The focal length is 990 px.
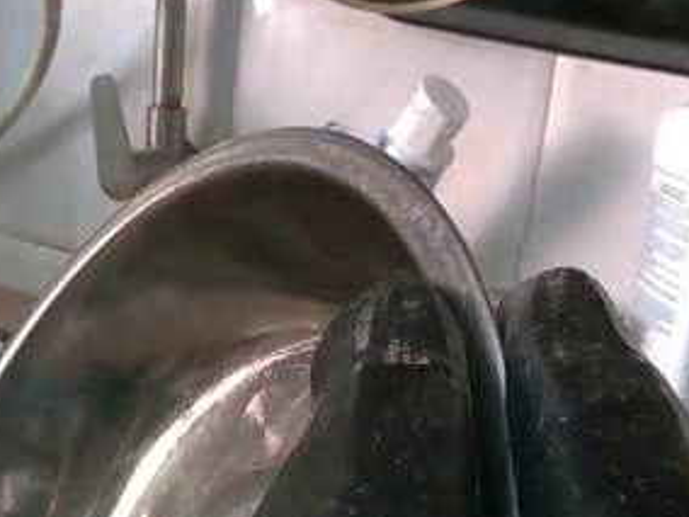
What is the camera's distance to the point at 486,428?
0.275 feet

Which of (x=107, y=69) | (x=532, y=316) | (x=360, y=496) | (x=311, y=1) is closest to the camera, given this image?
(x=360, y=496)

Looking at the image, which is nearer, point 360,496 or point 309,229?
point 360,496

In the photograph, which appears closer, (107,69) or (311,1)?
(311,1)

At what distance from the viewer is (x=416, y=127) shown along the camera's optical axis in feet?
1.453

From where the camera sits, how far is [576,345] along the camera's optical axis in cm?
8.1

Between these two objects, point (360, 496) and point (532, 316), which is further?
point (532, 316)

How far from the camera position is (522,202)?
511 mm

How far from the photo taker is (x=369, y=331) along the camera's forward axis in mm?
86

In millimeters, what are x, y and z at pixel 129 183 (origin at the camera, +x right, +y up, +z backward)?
(-118, 41, -544)

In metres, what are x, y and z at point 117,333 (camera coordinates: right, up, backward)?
(-0.045, -0.015, -0.194)

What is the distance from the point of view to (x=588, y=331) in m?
0.084

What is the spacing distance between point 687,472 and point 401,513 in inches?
0.79

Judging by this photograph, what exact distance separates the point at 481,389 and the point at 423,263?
24mm

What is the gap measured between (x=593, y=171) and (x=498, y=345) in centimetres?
41.8

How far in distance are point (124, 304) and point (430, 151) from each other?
274 millimetres

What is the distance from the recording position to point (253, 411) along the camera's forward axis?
0.187 metres

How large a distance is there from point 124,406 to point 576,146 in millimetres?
348

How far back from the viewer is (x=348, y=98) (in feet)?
1.796

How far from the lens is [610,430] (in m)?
0.069

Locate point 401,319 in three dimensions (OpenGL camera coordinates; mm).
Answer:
(5, -5, -86)

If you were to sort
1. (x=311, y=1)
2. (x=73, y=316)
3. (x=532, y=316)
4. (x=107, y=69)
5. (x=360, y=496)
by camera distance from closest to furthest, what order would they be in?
1. (x=360, y=496)
2. (x=532, y=316)
3. (x=73, y=316)
4. (x=311, y=1)
5. (x=107, y=69)

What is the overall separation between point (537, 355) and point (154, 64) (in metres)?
0.512
